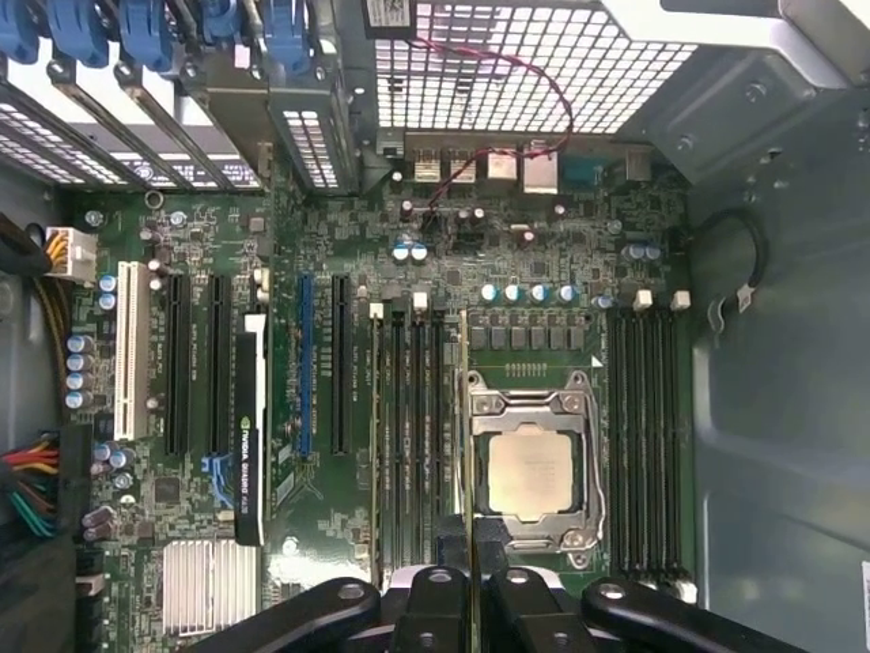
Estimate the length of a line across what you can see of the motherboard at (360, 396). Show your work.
Physical size ~ 31.2 cm
Edges: (80, 424), (688, 365)
Size in pixels = sqrt((688 - 80)**2 + (424 - 365)**2) = 611 px
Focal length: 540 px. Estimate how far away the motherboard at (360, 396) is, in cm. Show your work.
Depth = focal length * physical size / size in pixels = 540 * 31.2 / 611 = 27.6 cm
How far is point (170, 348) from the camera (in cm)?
26.9
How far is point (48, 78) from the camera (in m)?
0.173
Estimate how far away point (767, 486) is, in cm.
23.4
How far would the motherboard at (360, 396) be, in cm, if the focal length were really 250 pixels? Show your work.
Depth = focal length * physical size / size in pixels = 250 * 31.2 / 611 = 12.8 cm
